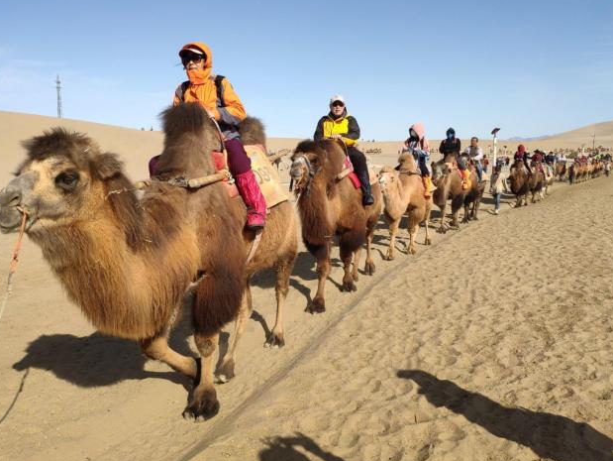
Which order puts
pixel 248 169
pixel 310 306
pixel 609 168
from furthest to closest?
pixel 609 168
pixel 310 306
pixel 248 169

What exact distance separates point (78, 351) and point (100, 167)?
361cm

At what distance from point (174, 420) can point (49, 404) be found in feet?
4.36

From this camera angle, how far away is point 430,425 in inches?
150

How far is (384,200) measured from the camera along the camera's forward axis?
1005cm

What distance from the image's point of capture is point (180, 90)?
471 centimetres

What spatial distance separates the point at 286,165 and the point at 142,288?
132ft

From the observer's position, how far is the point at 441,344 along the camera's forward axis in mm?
5509

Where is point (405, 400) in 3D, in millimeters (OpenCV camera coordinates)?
(928, 1587, 4247)

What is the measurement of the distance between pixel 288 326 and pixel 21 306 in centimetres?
429

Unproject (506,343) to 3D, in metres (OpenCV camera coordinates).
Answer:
(2.40, 1.35, 5.44)

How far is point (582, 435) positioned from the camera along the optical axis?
3.63 metres

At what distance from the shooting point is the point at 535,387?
4.40 m

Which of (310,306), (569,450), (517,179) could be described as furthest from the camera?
(517,179)

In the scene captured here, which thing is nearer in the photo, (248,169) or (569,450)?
(569,450)

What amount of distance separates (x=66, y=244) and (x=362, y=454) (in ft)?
8.65

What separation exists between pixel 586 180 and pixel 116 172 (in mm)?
43685

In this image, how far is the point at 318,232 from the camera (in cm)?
663

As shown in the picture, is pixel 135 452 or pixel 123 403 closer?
pixel 135 452

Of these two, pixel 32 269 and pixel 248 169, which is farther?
pixel 32 269

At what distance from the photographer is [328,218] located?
6.70m

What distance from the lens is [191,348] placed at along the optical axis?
5.83 metres

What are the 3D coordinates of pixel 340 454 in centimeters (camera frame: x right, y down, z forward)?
(26, 173, 350)
